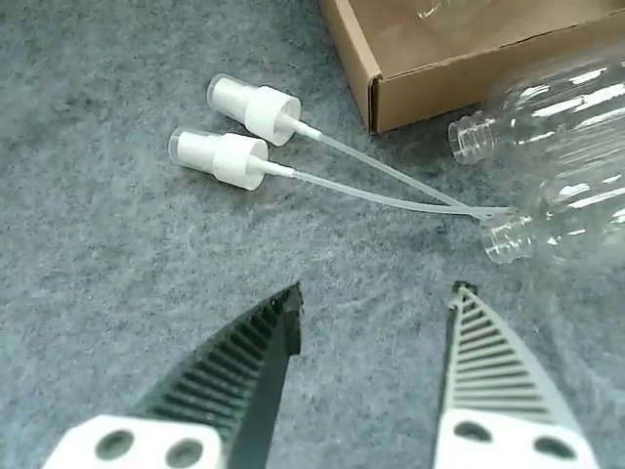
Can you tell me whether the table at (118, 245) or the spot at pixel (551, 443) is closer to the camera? spot at pixel (551, 443)
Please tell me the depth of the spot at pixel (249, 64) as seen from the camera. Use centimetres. 22.6
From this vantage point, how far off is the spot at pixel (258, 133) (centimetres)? 19.9
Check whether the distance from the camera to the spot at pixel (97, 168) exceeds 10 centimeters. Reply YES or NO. YES.
